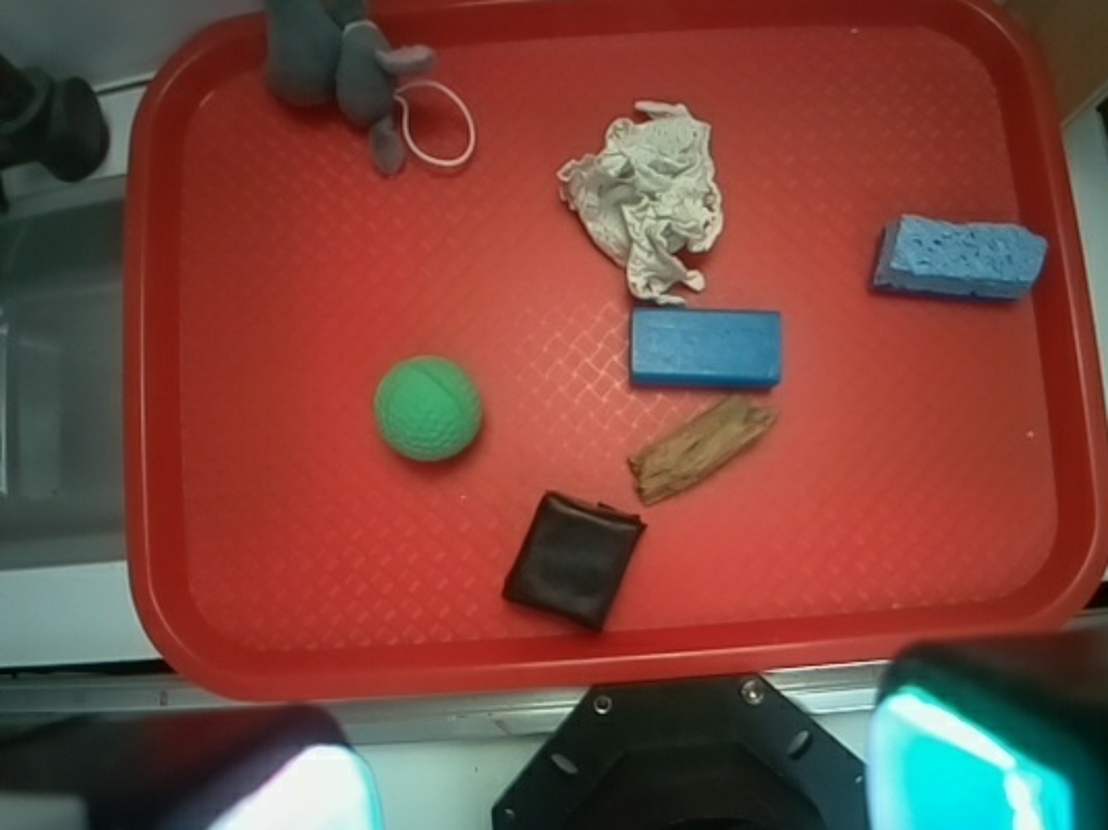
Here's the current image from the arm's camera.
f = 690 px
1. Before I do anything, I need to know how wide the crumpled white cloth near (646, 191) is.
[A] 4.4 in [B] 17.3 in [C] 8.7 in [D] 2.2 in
[D] 2.2 in
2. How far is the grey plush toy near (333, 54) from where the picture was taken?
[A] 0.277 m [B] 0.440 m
[A] 0.277 m
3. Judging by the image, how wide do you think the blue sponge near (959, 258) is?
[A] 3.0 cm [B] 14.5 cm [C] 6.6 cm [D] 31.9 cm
[A] 3.0 cm
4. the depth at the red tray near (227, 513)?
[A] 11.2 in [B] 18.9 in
[A] 11.2 in
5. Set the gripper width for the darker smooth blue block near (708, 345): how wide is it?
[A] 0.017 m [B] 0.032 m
[B] 0.032 m
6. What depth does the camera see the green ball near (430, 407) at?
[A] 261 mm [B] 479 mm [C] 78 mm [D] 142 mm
[A] 261 mm
